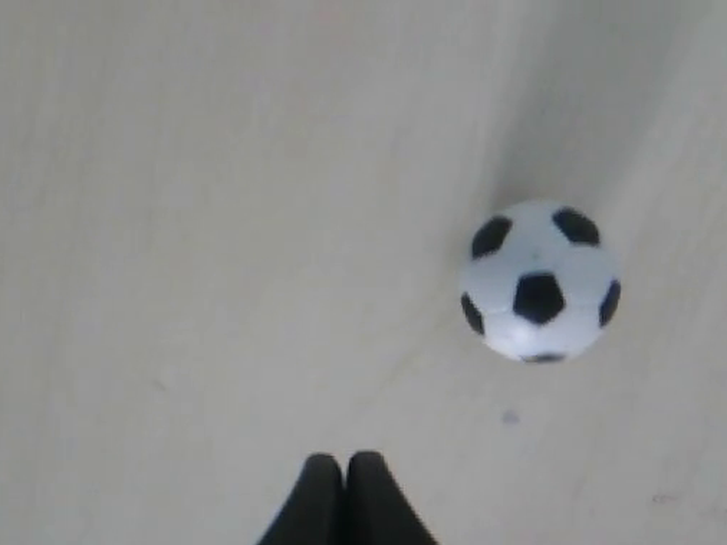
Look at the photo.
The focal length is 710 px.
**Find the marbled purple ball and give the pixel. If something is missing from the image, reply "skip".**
skip

